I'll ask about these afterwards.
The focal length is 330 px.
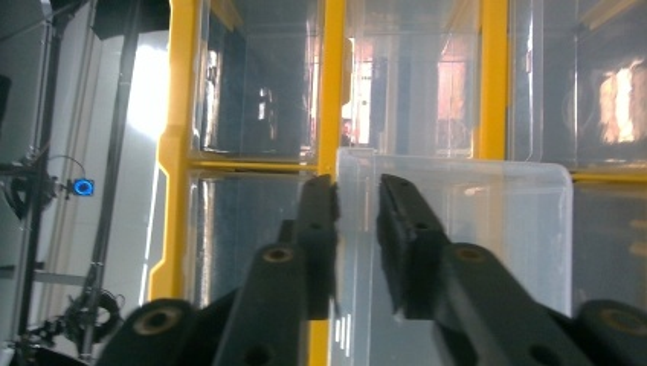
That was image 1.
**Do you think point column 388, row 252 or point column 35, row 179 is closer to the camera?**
point column 388, row 252

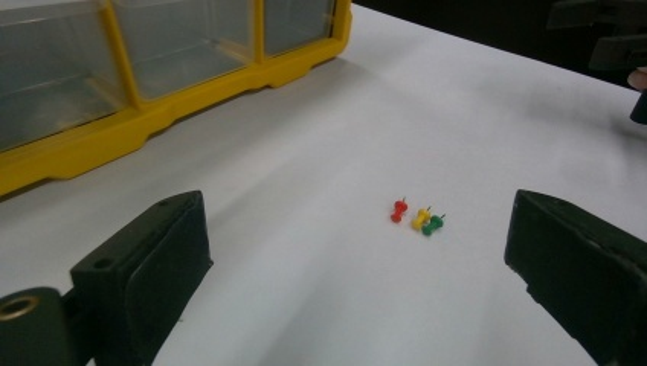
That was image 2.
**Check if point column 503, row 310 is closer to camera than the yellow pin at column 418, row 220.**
Yes.

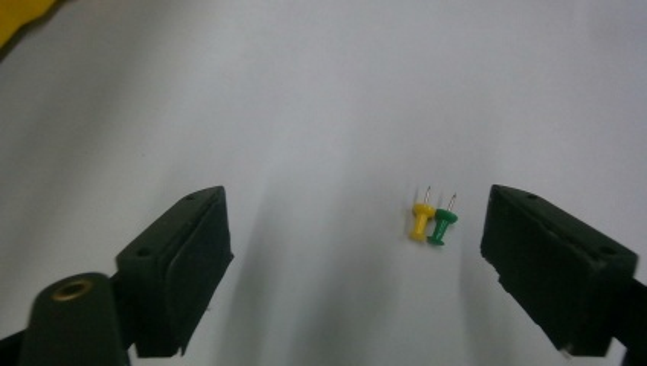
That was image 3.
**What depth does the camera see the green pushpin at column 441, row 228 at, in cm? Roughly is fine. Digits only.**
13

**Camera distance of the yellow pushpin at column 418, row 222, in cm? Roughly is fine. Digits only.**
13

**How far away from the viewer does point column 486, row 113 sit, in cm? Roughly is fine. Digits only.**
16

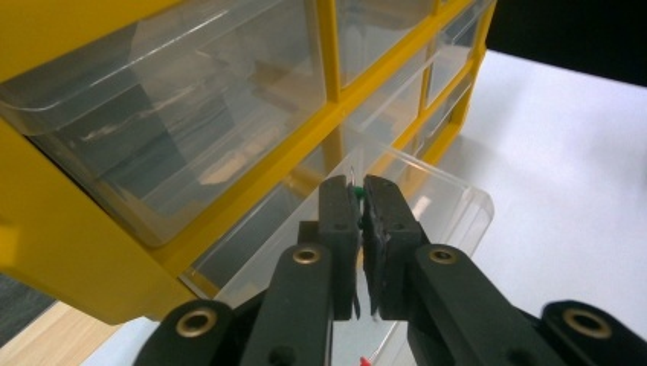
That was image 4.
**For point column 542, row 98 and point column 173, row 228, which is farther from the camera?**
point column 542, row 98

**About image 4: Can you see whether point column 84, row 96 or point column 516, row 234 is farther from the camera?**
point column 516, row 234

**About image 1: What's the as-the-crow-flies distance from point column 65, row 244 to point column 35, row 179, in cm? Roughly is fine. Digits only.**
83

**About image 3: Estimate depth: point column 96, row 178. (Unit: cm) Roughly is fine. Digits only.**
13

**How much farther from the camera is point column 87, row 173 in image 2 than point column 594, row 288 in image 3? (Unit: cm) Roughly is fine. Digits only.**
15

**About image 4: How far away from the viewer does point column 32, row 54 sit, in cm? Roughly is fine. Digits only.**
7

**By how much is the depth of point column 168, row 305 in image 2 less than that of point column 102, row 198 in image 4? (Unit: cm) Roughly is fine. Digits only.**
3

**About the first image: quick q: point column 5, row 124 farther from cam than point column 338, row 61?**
Yes.

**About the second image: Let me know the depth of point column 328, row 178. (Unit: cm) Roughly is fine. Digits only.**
24

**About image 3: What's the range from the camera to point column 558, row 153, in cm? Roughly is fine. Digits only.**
16

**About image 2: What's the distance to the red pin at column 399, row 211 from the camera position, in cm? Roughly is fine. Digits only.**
22

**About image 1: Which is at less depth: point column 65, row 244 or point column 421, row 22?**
point column 421, row 22

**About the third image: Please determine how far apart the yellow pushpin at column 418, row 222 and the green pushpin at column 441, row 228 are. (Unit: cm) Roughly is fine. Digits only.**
1

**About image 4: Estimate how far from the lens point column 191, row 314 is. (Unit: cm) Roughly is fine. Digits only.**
6

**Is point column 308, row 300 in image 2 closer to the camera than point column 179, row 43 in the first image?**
Yes.

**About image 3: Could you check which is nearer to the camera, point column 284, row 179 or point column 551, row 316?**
point column 551, row 316

